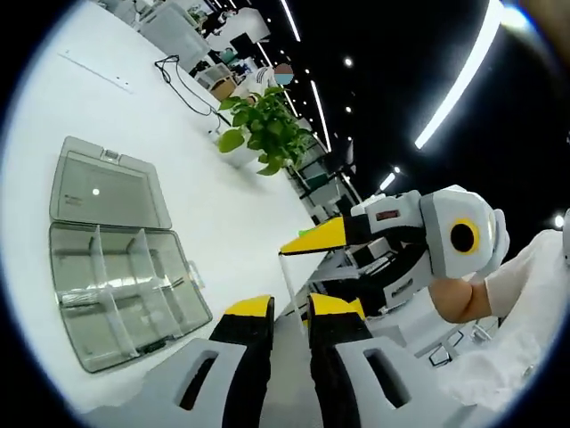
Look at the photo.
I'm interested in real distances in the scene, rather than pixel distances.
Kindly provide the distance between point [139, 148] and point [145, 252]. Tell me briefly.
I'd say 21.9 cm.
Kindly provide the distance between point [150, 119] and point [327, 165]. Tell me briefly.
I'd say 212.8 cm.
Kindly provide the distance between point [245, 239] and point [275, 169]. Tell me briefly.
I'd say 30.1 cm.
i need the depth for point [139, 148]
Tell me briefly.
About 24.3 cm.
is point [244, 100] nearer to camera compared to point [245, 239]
no
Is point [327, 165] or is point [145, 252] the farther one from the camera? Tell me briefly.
Point [327, 165] is further.
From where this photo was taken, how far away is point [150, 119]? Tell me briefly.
29.9 cm from the camera.
